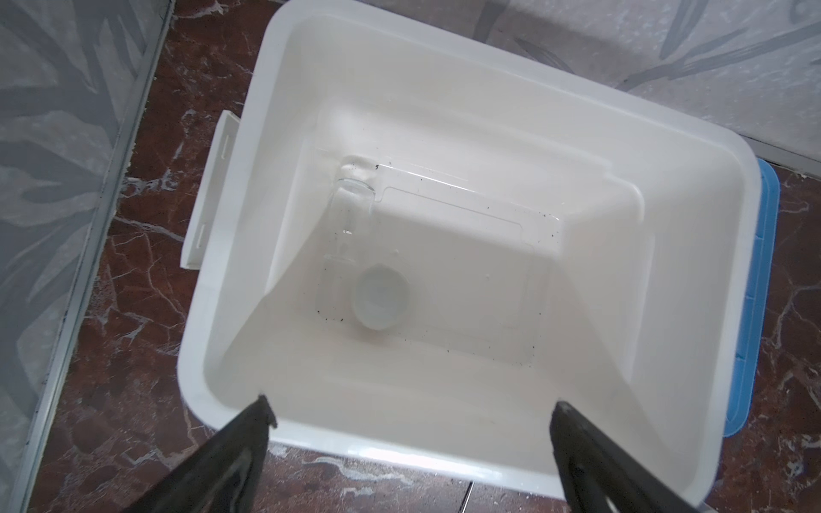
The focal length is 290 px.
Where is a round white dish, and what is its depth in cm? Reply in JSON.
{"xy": [382, 296], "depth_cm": 32.9}
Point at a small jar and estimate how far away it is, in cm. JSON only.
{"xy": [354, 208], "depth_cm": 33.3}
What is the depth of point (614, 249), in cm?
27.3
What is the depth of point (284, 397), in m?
0.174
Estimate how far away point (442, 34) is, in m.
0.176
